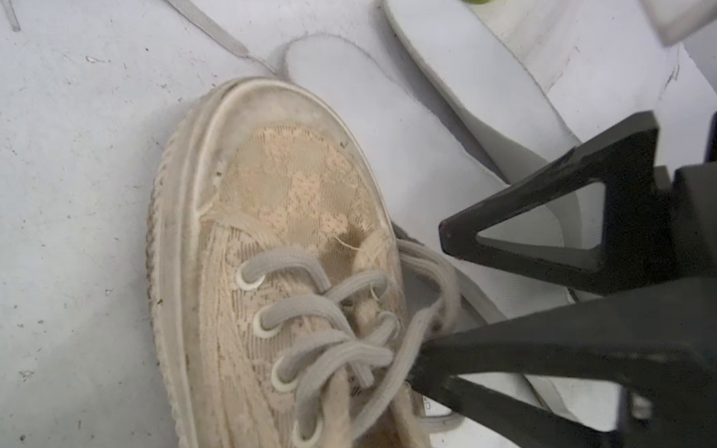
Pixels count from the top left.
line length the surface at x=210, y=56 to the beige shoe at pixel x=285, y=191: 107 mm
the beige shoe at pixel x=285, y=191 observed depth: 163 mm
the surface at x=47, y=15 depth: 196 mm
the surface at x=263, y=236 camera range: 144 mm
